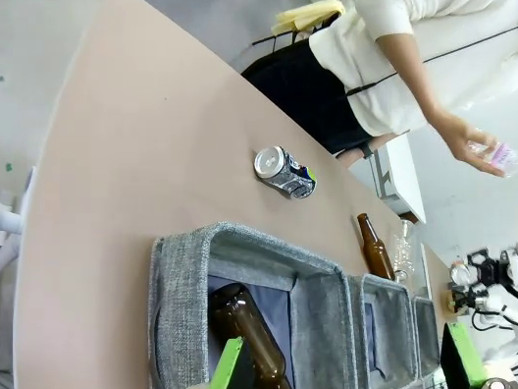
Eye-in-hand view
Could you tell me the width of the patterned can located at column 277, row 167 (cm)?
4.9
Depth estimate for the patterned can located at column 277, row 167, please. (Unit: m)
0.502
